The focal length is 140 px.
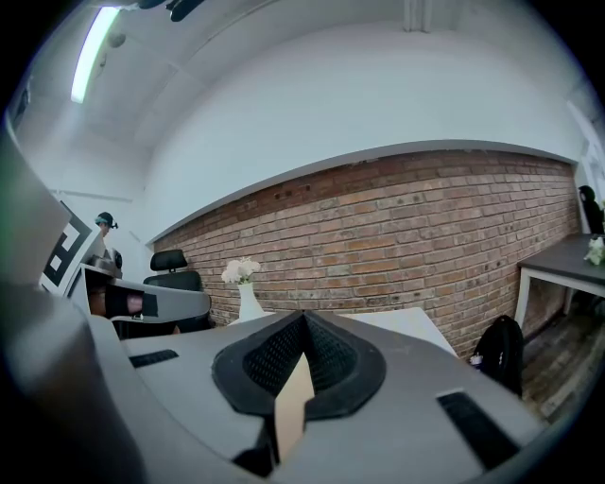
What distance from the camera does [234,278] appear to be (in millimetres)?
477

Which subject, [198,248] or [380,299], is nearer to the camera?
[380,299]

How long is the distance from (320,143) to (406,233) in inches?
23.49

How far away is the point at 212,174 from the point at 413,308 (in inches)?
54.10

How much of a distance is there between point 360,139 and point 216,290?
141.2cm

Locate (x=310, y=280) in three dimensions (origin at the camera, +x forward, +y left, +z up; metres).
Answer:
(0.763, -0.041, -0.224)

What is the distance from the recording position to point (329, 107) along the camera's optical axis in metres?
0.588

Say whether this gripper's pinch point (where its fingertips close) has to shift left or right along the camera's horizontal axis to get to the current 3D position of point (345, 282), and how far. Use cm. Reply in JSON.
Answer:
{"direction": "right", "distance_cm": 22.4}

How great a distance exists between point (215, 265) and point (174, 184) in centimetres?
97.3

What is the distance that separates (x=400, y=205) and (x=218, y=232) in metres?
1.211

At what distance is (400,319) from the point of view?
40.6cm

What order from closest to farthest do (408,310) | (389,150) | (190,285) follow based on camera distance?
(408,310) < (389,150) < (190,285)

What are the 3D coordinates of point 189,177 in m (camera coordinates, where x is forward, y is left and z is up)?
(0.996, 0.988, 0.542)

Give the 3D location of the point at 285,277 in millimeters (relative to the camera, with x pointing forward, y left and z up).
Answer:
(815, 99, -223)

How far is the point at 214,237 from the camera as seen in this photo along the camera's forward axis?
3.432 ft

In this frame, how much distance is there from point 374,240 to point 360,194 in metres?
0.243

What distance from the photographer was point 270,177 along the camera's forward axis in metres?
0.701

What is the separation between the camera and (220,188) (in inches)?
32.82

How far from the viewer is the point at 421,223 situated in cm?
57.3

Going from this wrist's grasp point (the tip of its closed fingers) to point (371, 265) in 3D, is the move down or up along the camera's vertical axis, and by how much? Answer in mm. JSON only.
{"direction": "down", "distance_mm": 73}

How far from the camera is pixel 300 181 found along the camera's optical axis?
0.790m

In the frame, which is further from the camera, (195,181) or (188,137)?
(188,137)

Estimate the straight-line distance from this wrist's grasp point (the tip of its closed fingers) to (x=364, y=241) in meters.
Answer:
0.644

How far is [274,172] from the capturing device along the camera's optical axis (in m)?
0.692

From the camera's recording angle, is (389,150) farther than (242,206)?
No

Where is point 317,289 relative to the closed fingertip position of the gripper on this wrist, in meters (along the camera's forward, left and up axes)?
(0.642, -0.084, -0.221)

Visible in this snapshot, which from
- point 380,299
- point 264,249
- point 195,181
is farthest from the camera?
point 195,181
